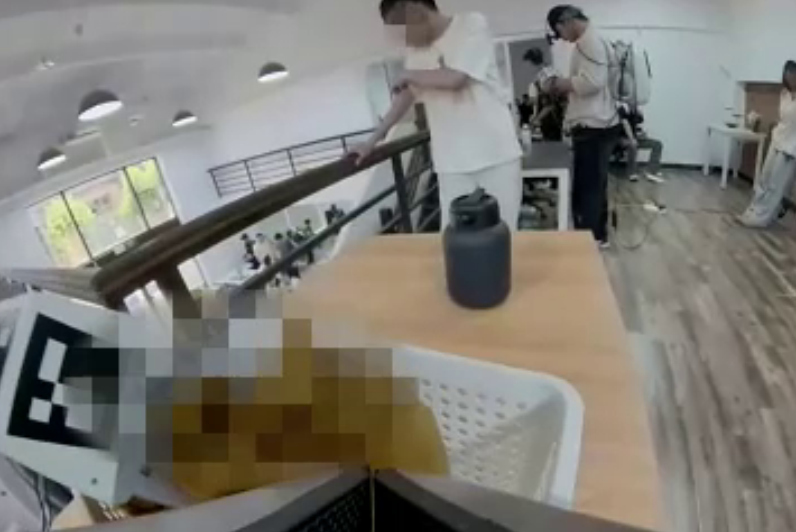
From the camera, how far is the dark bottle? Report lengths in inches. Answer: ~23.6 inches
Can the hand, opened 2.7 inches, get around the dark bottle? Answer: no
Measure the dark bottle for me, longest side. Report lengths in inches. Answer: ~9.0 inches
